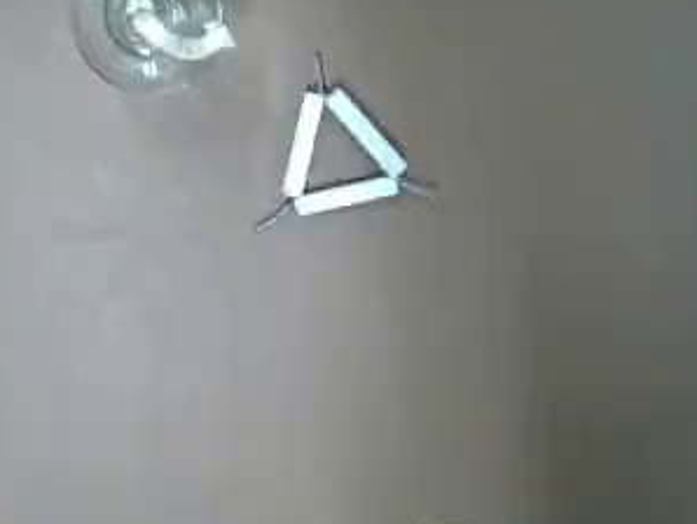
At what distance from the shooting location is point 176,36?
458mm

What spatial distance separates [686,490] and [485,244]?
0.671ft

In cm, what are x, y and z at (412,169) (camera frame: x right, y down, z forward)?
(3.3, -5.0, 50.3)

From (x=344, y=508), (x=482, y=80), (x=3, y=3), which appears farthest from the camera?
(x=344, y=508)

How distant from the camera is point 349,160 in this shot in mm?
497

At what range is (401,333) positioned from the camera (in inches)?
20.96

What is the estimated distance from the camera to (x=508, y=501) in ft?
1.888

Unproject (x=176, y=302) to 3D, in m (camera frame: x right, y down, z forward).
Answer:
(-0.098, 0.023, 0.512)

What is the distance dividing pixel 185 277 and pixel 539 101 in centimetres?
21.3

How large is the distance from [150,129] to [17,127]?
0.238ft

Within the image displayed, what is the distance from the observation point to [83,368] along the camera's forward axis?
518 millimetres

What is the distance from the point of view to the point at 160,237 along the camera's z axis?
49.9 centimetres

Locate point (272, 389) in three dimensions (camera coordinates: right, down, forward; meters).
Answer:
(-0.046, 0.075, 0.535)

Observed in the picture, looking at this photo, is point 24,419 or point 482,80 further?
point 24,419

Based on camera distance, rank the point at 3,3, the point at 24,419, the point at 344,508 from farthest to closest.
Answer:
the point at 344,508 > the point at 24,419 > the point at 3,3

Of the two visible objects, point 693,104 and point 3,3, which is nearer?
point 3,3

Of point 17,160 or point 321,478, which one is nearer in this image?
point 17,160

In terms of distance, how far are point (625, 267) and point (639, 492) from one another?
0.146 m

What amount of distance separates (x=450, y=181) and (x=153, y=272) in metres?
0.172

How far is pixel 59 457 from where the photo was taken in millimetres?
534

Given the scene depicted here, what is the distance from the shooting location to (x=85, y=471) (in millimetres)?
539

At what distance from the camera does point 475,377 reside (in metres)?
0.546
